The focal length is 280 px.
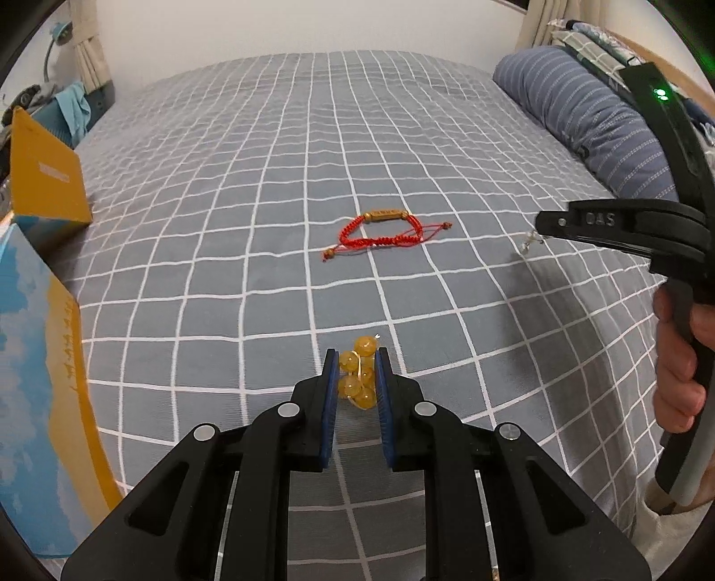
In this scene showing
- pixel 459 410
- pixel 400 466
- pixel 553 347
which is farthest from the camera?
pixel 553 347

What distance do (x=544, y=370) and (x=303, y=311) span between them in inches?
7.06

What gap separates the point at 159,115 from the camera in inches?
18.73

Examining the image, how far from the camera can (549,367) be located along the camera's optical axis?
161 mm

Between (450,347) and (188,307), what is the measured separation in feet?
0.605

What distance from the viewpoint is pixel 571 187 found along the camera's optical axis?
0.351m

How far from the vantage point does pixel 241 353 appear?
16.0 cm

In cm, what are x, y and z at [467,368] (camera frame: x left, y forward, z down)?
(-7.1, 16.0, 4.7)

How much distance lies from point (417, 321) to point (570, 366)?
135 mm

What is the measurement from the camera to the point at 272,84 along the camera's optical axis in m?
0.536

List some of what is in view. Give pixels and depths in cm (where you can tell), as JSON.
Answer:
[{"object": "grey checked bedspread", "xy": [277, 188], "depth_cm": 26.5}, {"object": "yellow box", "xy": [44, 178]}, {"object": "red cord bracelet", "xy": [382, 230]}, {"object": "blue-and-yellow box", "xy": [39, 402]}, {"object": "pearls", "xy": [529, 241]}]

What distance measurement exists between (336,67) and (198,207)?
669 millimetres

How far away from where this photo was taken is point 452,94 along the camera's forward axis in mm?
589

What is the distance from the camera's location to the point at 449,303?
187mm

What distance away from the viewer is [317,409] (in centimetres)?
7.6

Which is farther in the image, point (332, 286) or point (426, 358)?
point (332, 286)

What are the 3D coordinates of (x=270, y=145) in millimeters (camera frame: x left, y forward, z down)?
(119, 332, -207)

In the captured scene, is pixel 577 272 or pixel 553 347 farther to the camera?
pixel 577 272
